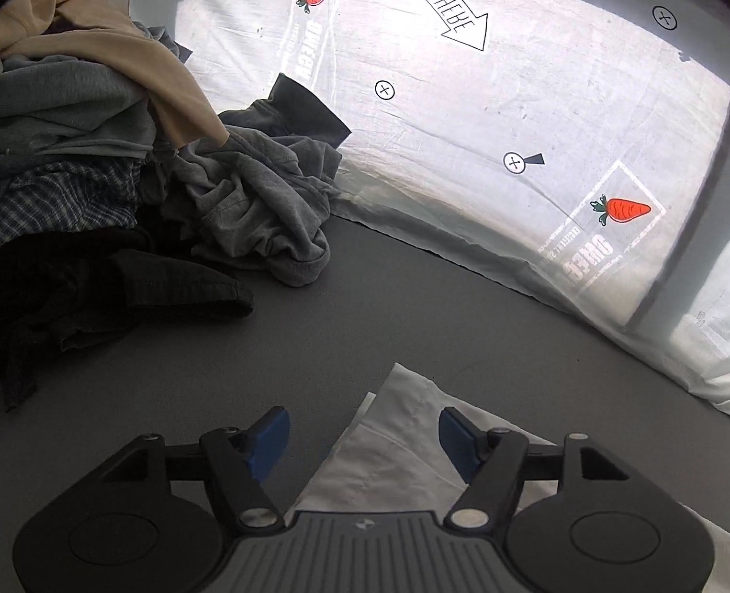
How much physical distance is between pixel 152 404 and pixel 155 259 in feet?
0.391

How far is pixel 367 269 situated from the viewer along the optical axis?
1.268ft

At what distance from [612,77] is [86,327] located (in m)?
0.539

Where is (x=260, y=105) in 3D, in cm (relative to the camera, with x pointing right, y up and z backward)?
(-15.8, 29.5, -48.0)

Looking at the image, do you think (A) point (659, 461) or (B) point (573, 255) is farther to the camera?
(B) point (573, 255)

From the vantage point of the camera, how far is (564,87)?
0.296 m

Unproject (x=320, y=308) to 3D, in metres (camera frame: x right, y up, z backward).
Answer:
(-0.040, -0.011, -0.325)

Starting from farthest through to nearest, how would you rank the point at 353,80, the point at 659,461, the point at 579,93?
1. the point at 353,80
2. the point at 579,93
3. the point at 659,461

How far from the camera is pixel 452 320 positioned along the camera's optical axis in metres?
0.342

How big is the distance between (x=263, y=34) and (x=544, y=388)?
586mm

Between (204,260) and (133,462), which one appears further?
(204,260)

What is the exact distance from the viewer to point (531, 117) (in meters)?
0.338

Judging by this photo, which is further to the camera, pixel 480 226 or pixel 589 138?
pixel 480 226

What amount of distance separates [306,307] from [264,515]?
26.7cm

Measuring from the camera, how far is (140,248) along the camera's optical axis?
29.0cm

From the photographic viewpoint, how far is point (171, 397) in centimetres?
22.3

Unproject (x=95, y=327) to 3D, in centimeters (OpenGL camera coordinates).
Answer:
(-21.5, -1.9, -22.9)

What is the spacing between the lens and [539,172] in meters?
0.369

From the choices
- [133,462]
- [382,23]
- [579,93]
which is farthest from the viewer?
[382,23]

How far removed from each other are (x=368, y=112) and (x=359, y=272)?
0.765 ft

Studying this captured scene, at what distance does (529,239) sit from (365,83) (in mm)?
294

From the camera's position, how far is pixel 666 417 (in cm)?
28.0

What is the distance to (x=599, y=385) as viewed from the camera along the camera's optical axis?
0.304 meters
